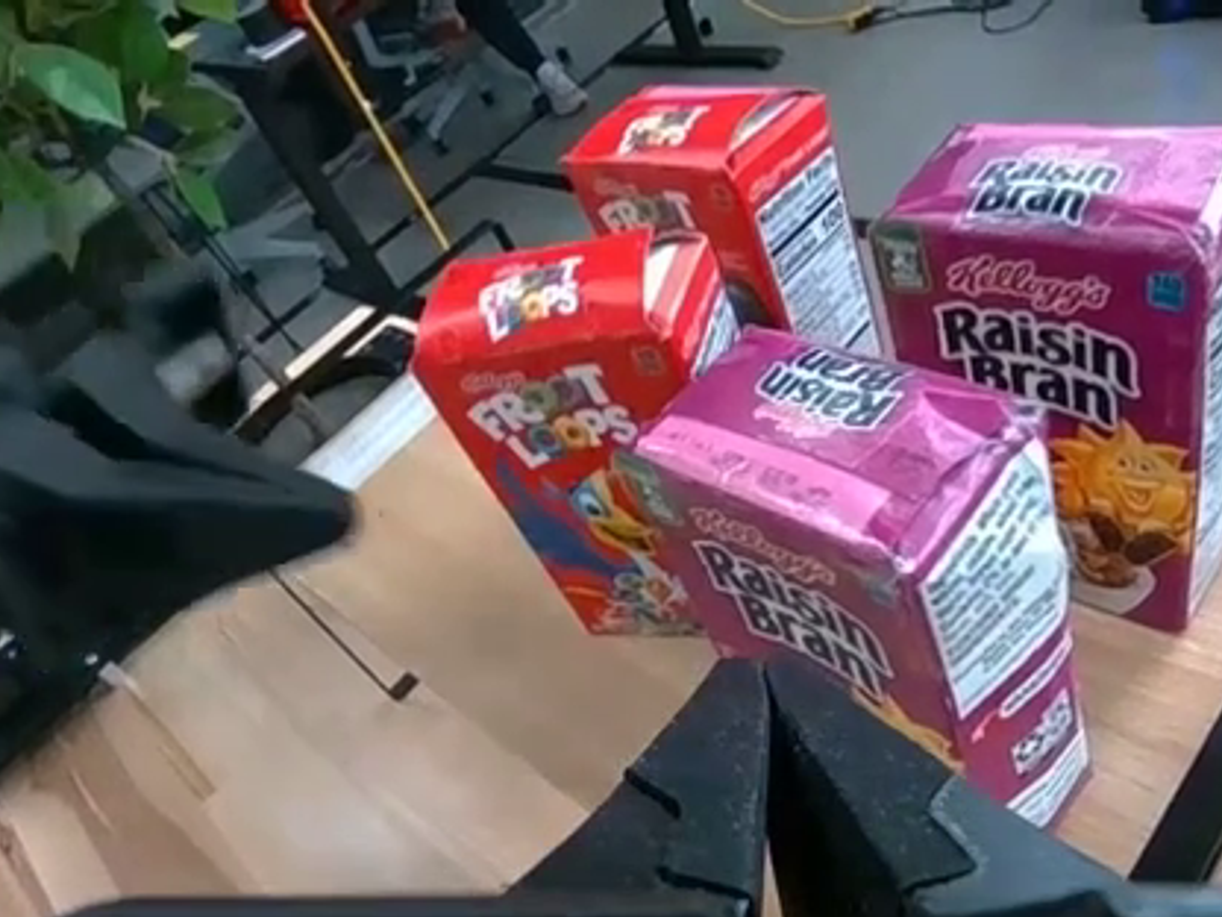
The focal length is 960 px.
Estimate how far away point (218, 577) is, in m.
0.230
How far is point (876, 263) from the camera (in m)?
0.223
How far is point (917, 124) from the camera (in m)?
2.475
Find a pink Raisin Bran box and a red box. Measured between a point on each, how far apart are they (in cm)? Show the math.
Pink Raisin Bran box: pixel (841, 474), depth ≈ 15.8 cm
Red box: pixel (703, 160), depth ≈ 25.9 cm
Gap across the image ≈ 9.4 cm
Depth gap = 25.9 - 15.8 = 10.1 cm
Total distance = sqrt(gap across the image^2 + depth gap^2) = sqrt(9.4^2 + 10.1^2) = 13.8 cm
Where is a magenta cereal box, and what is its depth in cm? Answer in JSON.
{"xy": [1067, 239], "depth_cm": 18.7}
